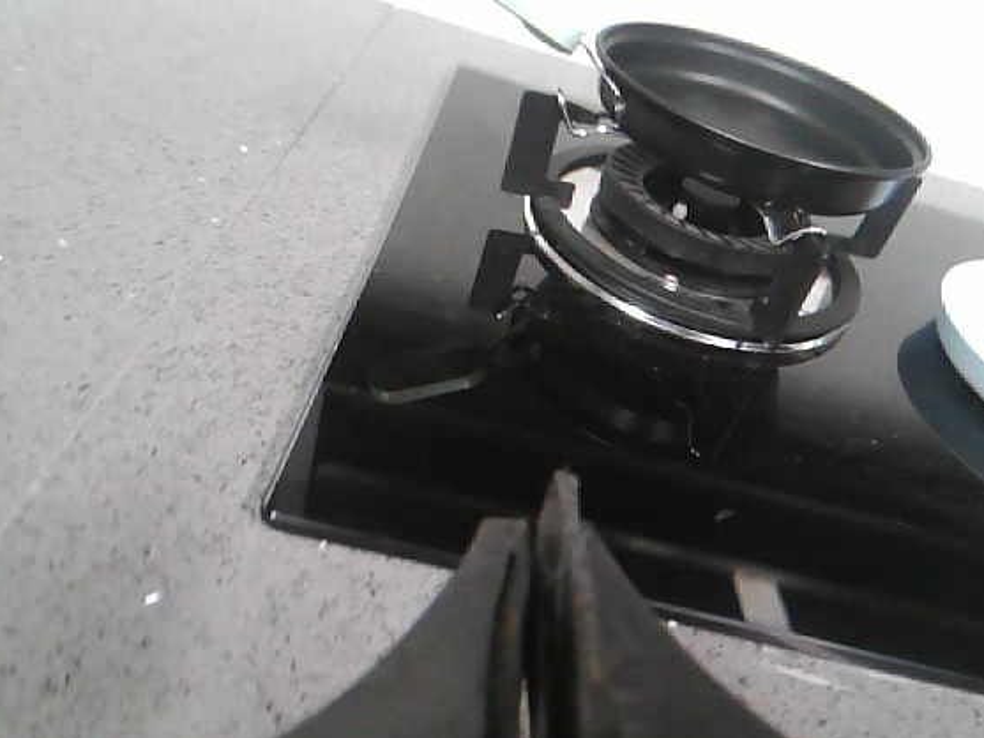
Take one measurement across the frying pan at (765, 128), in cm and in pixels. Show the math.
True span ≈ 13.9 cm
Edge pixels: (597, 66), (906, 179)
Span in pixels = sqrt((906 - 597)^2 + (179 - 66)^2) = 329 px
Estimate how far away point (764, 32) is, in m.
0.655
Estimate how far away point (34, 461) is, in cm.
24.9
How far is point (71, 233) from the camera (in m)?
0.336
